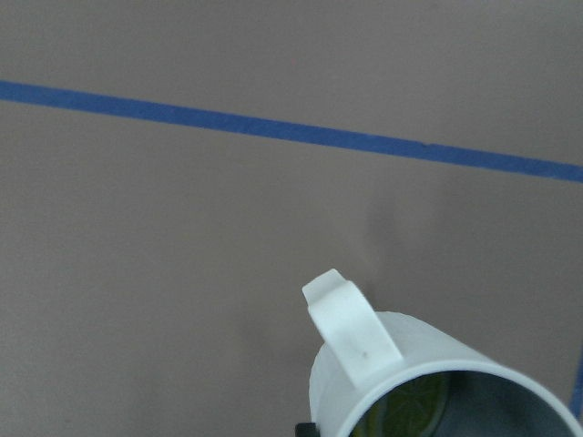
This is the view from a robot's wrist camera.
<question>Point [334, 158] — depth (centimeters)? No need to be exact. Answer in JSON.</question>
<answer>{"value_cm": 25}</answer>
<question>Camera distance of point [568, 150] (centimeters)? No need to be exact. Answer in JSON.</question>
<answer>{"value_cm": 26}</answer>
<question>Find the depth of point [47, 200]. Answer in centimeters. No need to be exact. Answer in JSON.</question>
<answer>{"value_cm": 24}</answer>
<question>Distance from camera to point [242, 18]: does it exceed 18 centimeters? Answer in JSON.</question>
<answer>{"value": true}</answer>
